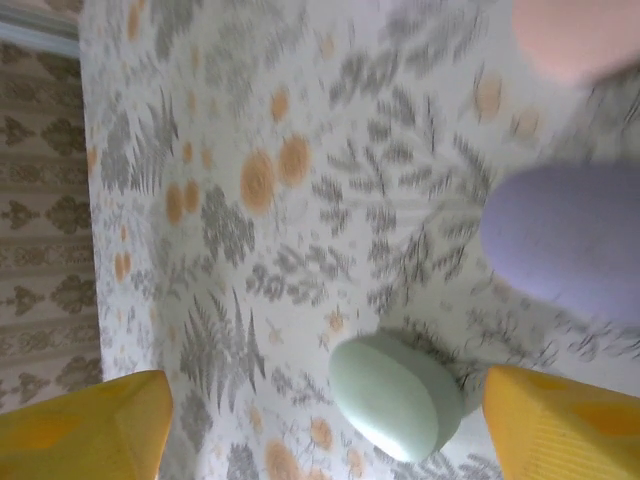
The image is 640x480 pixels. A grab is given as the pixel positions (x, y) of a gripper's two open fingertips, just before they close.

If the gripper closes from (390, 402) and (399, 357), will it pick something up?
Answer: No

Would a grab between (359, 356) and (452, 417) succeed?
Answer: No

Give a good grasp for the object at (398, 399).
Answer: [[397, 462], [436, 319]]

